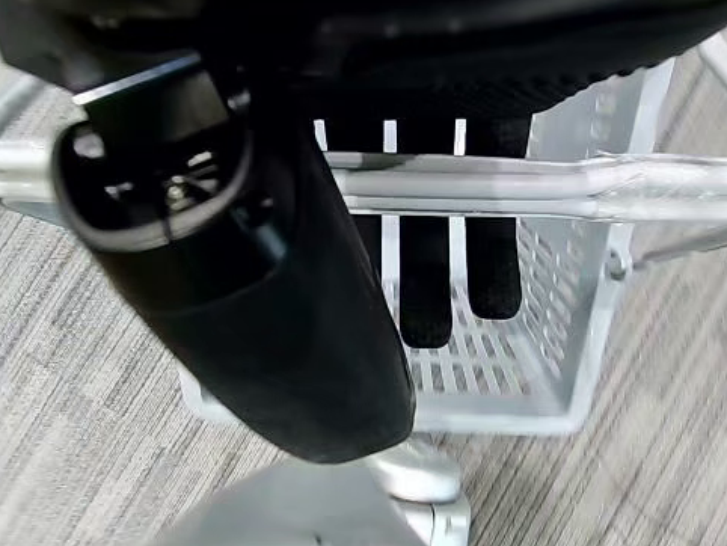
1. which is nearer, point 332,79 or point 299,450
point 332,79
2. How far back from point 504,86 is point 367,187 along the optical axis (mm)? Just the number.
34
3. Depth to point 350,293, please. I need it in mm. Just the number.
72
4. Tell me the distance from the viewpoint to point 293,306. I need it in mm. Just the number.
64
